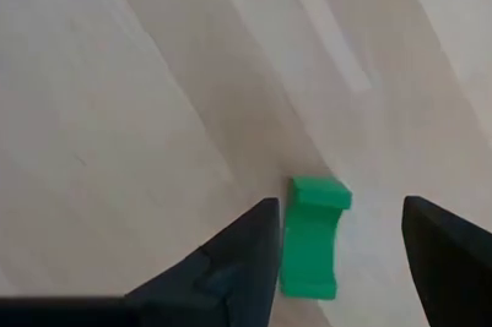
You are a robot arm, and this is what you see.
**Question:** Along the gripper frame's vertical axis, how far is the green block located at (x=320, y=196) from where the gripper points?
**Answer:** Down 0.038 meters

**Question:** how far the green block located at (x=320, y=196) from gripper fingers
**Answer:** Approx. 0.099 meters

